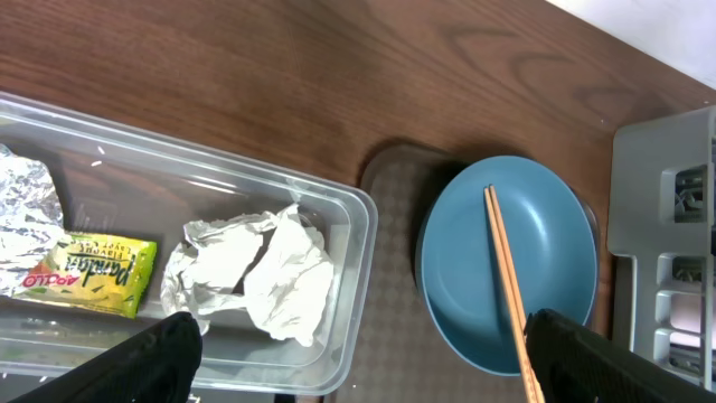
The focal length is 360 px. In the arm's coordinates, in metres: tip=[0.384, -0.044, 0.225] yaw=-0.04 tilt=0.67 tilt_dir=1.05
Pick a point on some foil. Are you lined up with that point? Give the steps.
Foil: pixel (30, 211)
Going straight down, the gripper lands at: (269, 275)
Offset right in the image ≈ -0.162 m
Offset up in the image ≈ 0.045 m
Image right, in the arm's axes = (cos(yaw), sin(yaw)) = (cos(-0.04), sin(-0.04)) = (0.999, -0.040)
Image up, in the arm's axes = (-sin(yaw), cos(yaw)) = (0.040, 0.999)
Move = offset right × image right + offset up × image up = -0.162 × (0.999, -0.040) + 0.045 × (0.040, 0.999) = (-0.160, 0.051) m
Goal = tip + move = (0.384, -0.044) + (-0.160, 0.051) = (0.224, 0.007) m
Distance to move = √((-0.160)² + 0.051²) = 0.168 m
Lined up (within 0.02 m)? 0.168 ≥ 0.02, so no
